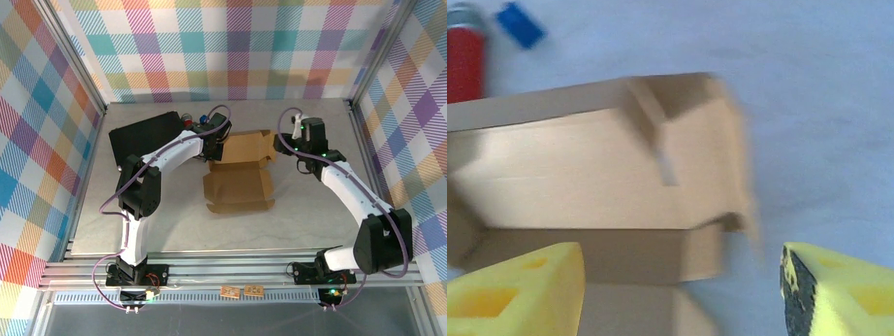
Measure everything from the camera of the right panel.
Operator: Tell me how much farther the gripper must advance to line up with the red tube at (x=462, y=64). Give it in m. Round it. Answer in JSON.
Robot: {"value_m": 0.32}
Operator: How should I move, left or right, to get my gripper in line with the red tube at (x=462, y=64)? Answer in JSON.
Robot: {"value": "left"}
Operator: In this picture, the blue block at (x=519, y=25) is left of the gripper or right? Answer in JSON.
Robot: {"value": "left"}
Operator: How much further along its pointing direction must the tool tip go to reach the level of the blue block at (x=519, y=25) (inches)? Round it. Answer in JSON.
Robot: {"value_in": 14}
